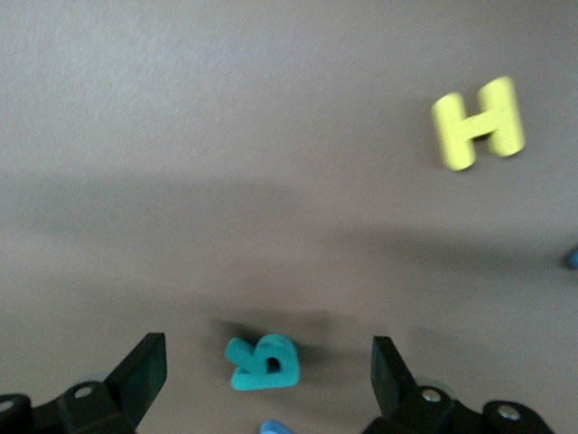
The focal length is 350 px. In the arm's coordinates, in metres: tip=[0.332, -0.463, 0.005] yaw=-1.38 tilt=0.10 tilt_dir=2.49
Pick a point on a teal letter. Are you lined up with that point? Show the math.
Teal letter: pixel (264, 362)
Going straight down, the gripper lands at: (271, 346)
Offset right in the image ≈ -0.003 m
Offset up in the image ≈ -0.007 m
Image right, in the arm's axes = (cos(yaw), sin(yaw)) = (cos(-1.38), sin(-1.38)) = (0.190, -0.982)
Image up, in the arm's axes = (-sin(yaw), cos(yaw)) = (0.982, 0.190)
Move = offset right × image right + offset up × image up = -0.003 × (0.190, -0.982) + (-0.007) × (0.982, 0.190) = (-0.007, 0.002) m
Target = tip + move = (0.332, -0.463) + (-0.007, 0.002) = (0.325, -0.461) m
Distance to move = √((-0.007)² + 0.002²) = 0.007 m
Lined up (within 0.02 m)? 0.007 < 0.02, so yes
